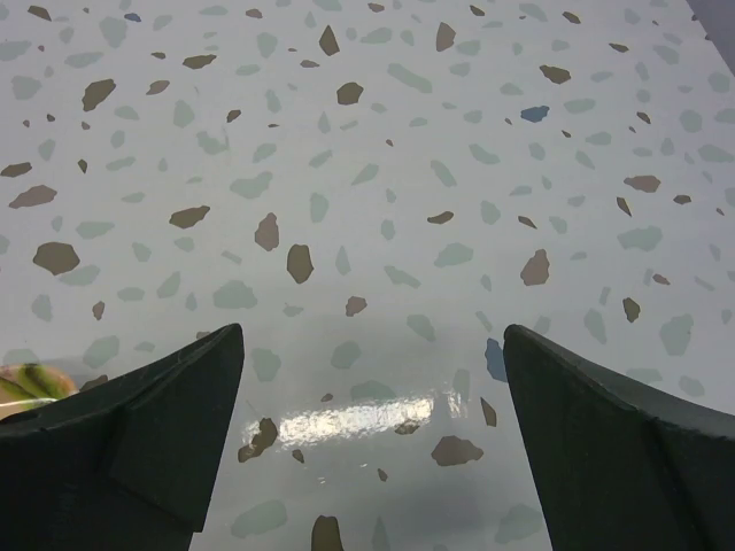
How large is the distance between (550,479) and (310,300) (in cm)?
12.8

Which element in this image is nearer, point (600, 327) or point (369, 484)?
point (369, 484)

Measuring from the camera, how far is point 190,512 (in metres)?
0.108

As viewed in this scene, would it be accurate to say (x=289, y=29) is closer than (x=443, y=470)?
No

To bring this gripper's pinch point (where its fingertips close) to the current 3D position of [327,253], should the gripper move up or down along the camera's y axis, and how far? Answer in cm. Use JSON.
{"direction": "up", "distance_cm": 3.2}

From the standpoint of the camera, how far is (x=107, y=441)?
7.4cm

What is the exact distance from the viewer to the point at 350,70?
27.0cm

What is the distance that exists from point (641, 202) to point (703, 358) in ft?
0.288

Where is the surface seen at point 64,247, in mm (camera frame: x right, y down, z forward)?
(-147, -17, 210)

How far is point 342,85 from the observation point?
0.265m

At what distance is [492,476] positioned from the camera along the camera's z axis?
18.2cm

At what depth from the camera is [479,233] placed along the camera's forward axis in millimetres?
230

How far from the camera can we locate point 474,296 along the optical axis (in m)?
0.215

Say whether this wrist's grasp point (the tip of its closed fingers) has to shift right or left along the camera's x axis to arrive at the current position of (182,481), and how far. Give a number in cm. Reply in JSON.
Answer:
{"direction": "left", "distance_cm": 4.3}

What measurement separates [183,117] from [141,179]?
0.044 meters

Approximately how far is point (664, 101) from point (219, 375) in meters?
0.306

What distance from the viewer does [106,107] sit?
24.6 centimetres

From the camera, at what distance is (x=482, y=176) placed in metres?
0.245

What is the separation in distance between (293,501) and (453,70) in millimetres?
252

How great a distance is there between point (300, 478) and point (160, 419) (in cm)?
9.9

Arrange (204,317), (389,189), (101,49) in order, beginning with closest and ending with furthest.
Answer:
1. (204,317)
2. (389,189)
3. (101,49)

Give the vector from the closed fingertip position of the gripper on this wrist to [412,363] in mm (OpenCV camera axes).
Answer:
(17, 18, 50)

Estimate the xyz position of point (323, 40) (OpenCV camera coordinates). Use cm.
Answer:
(-3.3, -15.1, 28.0)

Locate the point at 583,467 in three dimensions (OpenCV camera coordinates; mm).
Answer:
(44, 39, 94)

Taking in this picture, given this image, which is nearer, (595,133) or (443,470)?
(443,470)

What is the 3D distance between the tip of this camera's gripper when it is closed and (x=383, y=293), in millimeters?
64

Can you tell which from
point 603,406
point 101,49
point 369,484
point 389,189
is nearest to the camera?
point 603,406
